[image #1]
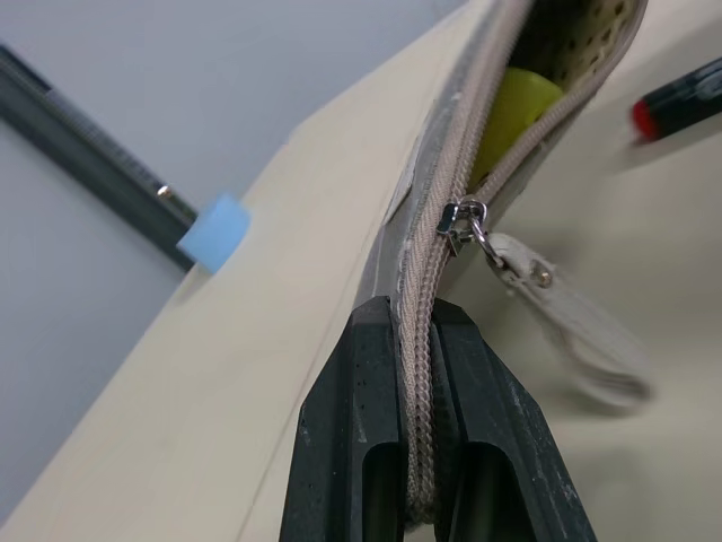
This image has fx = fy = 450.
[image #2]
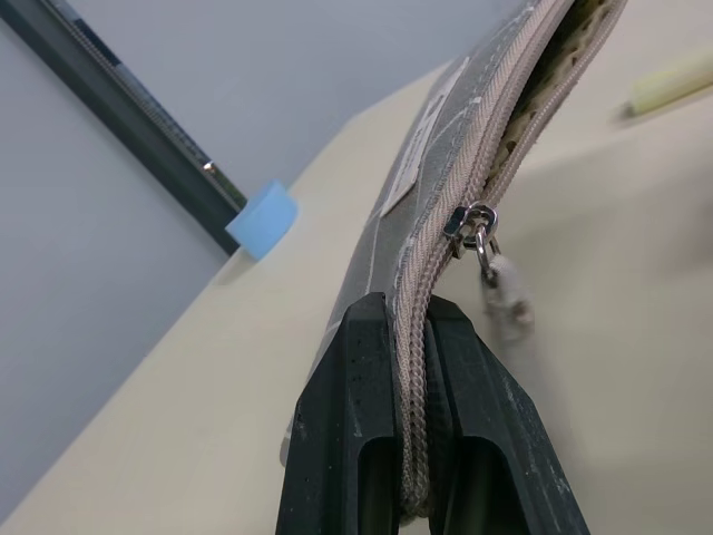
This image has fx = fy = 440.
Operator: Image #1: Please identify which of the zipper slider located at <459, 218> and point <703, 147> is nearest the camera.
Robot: The zipper slider located at <459, 218>
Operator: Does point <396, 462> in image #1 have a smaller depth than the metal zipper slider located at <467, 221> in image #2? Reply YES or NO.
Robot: YES
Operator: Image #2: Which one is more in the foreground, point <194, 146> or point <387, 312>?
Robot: Point <387, 312>
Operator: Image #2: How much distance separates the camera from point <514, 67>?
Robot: 8.6 centimetres
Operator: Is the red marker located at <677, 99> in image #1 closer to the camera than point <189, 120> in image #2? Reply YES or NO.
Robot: YES
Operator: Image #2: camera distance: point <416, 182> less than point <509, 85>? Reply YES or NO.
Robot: NO
